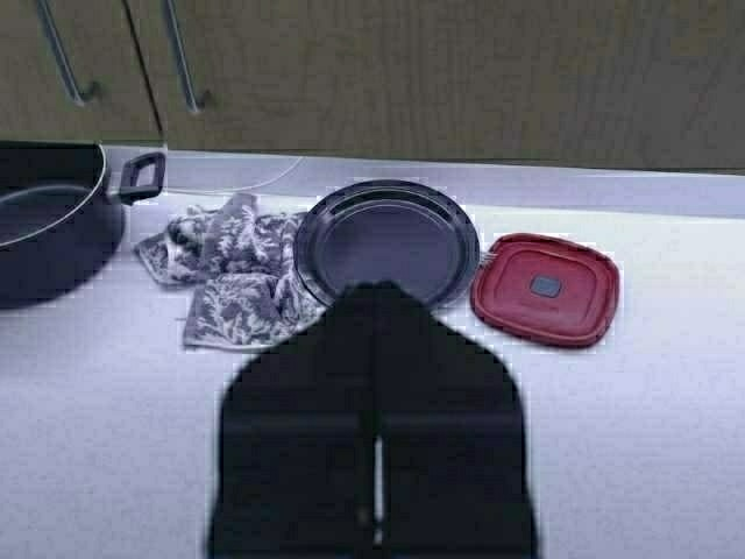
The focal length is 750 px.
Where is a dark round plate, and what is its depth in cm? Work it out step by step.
Location: (387, 239)
Edge pixels: (295, 241), (479, 243)
Size in the image = sqrt((479 - 295)^2 + (243 - 241)^2) = 184 px
Physical size: about 21.3 cm
Depth = focal length * physical size / size in the image = 750 * 21.3 / 184 = 86.8 cm
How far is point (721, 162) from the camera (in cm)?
49.0
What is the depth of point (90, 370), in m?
0.769
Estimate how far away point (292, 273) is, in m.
0.822
